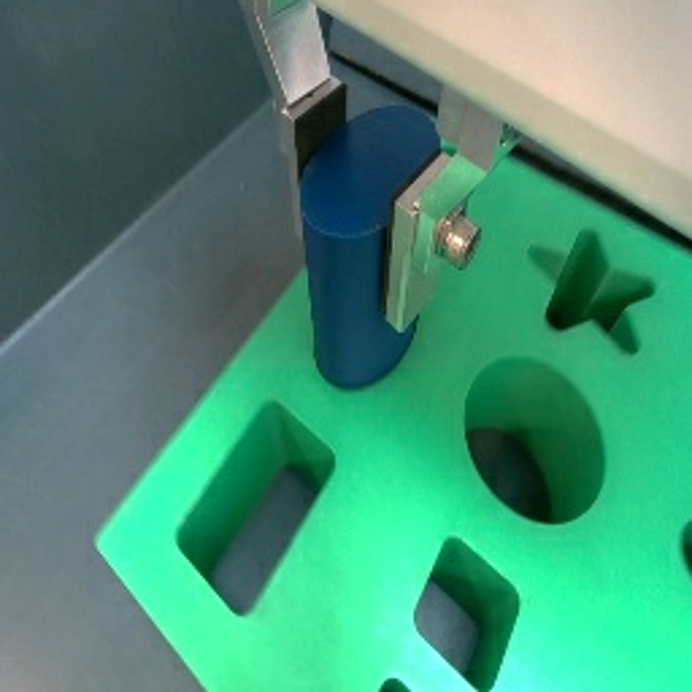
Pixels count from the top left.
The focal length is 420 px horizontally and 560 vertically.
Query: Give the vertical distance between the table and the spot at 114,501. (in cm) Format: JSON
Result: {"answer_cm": 0.0}
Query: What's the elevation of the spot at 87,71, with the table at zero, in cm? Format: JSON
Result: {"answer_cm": 7.3}
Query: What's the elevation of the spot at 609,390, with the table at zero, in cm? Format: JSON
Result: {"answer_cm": 4.9}
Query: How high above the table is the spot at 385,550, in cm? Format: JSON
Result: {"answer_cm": 4.9}
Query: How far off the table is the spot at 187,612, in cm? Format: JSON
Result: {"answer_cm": 4.9}
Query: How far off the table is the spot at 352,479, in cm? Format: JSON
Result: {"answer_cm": 4.9}
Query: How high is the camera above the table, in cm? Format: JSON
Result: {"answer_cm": 19.8}
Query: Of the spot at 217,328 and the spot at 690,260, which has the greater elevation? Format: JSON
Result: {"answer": "spot at 690,260"}
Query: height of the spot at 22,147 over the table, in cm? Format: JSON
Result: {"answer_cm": 6.4}
